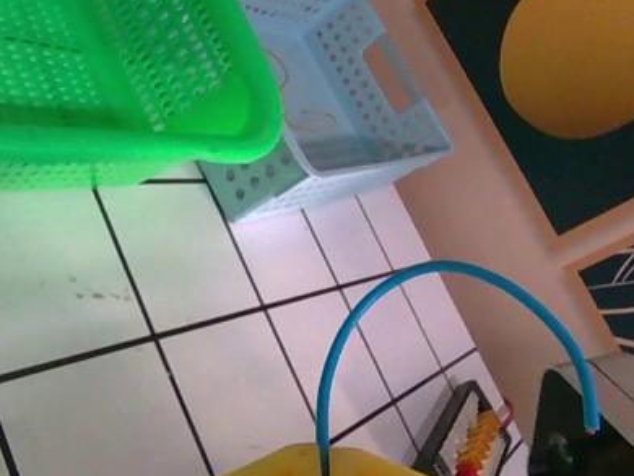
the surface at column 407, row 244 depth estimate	656 mm
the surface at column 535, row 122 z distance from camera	688 mm
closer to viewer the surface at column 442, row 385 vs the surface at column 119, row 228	the surface at column 119, row 228
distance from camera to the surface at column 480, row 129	721 mm
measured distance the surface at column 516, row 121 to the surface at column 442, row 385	306 mm
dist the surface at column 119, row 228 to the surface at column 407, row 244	349 mm
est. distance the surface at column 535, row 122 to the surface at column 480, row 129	60 mm
